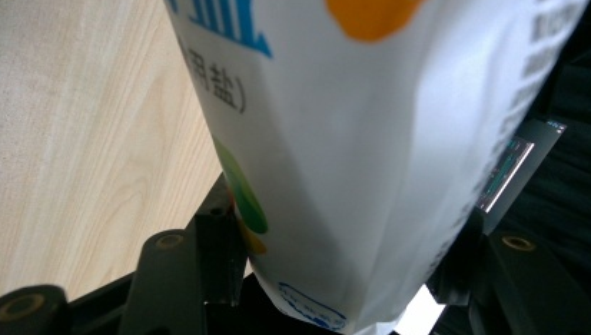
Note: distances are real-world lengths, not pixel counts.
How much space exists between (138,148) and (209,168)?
0.088 metres

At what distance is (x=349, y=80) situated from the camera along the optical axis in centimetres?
4.1

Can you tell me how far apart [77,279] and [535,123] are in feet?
4.438

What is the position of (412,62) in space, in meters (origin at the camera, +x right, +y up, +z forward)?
(0.014, 0.013, 0.037)

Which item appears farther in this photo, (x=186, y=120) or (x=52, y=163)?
(x=186, y=120)

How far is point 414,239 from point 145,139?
0.644 ft

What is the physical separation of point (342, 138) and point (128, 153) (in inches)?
7.66

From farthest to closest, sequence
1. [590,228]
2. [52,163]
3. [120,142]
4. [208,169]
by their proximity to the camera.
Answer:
[590,228]
[208,169]
[120,142]
[52,163]

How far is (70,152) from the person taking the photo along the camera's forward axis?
17.0cm

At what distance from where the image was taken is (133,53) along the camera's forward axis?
0.567ft

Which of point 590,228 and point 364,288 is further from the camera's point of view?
point 590,228

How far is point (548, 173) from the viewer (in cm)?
154.1

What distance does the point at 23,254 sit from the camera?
0.580ft

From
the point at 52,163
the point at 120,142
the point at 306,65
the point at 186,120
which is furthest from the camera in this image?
the point at 186,120

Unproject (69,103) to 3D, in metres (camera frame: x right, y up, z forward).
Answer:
(-0.115, 0.032, 0.157)

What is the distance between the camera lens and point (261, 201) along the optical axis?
0.209ft

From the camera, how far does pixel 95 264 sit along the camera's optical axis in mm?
226

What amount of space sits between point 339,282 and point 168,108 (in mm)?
184

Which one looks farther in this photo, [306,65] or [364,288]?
[364,288]

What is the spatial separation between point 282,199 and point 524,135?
133.3 centimetres

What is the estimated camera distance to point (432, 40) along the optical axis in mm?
36

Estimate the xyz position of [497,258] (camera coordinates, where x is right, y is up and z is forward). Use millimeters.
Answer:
(42, -19, 65)

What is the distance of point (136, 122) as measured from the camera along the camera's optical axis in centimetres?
19.6
